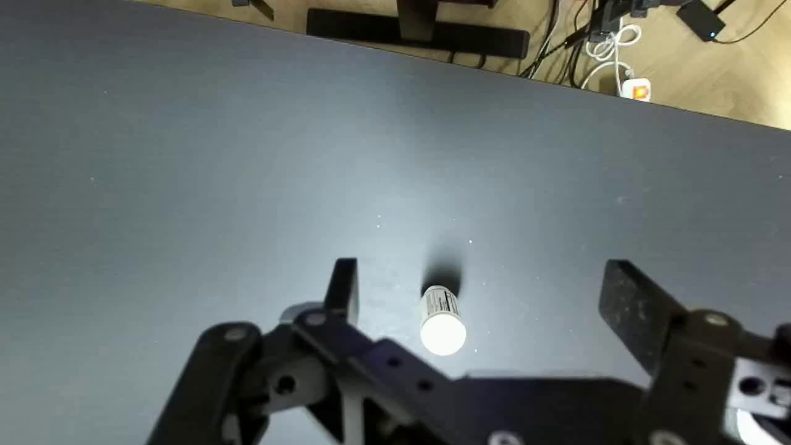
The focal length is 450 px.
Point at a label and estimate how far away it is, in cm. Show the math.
Position in the image: (437, 301)
Edge pixels: (421, 305), (456, 300)
Size in pixels = sqrt((456 - 421)^2 + (305 - 300)^2) = 35 px
True size ≈ 4.2 cm
Depth = focal length * true size / size in pixels = 450 * 4.2 / 35 = 54.0 cm
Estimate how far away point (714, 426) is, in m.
0.072
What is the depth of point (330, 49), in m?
0.540
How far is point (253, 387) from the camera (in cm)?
10.5
